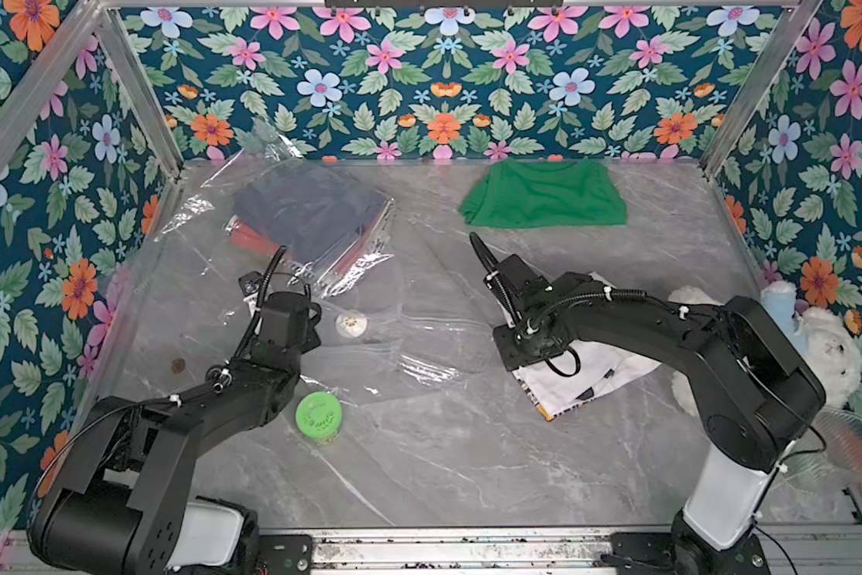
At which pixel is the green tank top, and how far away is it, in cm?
(512, 198), 113.1 cm
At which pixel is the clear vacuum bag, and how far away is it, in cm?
(419, 328), 90.3 cm
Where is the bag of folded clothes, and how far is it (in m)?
(330, 222), 1.024 m
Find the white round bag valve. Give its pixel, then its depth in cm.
(350, 325), 96.4 cm
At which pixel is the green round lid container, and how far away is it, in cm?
(319, 412), 83.6 cm
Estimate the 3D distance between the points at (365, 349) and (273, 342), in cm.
20.3
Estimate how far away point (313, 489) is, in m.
0.82
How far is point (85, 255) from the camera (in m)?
0.96
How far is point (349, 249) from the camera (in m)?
0.96
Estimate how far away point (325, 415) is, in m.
0.83
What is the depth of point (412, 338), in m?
0.97
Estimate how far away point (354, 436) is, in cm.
86.5
